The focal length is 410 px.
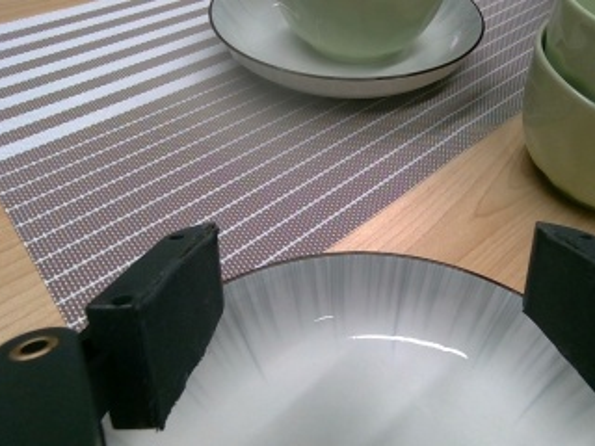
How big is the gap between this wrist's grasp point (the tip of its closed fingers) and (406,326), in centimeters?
5.4

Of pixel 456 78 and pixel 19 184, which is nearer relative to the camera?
pixel 19 184

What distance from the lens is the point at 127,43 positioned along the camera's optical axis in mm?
311

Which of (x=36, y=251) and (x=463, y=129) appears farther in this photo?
(x=463, y=129)

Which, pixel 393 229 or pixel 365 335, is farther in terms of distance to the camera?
pixel 393 229

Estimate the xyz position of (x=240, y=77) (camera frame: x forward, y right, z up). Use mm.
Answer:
(313, -42, 111)

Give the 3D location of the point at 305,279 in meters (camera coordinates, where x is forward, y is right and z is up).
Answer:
(0.143, 0.003, -0.020)

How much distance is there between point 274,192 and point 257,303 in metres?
0.104

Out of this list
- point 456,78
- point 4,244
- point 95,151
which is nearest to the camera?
point 4,244

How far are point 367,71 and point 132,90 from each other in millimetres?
158

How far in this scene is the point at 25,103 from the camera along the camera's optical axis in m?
0.238

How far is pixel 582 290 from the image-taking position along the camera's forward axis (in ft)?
0.247

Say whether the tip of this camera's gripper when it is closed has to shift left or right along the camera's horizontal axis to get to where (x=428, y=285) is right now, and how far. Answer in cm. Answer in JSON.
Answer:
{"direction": "right", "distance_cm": 2.8}

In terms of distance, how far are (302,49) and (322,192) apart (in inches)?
5.07

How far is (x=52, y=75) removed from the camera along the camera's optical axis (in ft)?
0.861

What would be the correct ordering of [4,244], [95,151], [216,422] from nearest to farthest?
1. [216,422]
2. [4,244]
3. [95,151]

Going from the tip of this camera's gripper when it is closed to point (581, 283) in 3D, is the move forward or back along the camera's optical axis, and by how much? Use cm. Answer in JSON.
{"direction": "back", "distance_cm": 3.6}

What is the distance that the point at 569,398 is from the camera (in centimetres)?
12.8

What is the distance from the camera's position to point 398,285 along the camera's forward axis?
0.146 meters

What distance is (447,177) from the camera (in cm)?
23.2

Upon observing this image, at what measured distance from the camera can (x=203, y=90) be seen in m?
0.293

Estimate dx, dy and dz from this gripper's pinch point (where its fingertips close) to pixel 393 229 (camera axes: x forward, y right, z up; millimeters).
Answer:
(100, 31, 4)

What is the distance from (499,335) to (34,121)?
0.251 m

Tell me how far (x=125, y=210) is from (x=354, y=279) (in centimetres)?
12.1

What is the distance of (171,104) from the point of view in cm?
27.2

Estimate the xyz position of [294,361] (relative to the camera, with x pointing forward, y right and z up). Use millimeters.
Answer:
(145, -1, -50)

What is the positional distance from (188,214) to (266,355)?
0.311ft
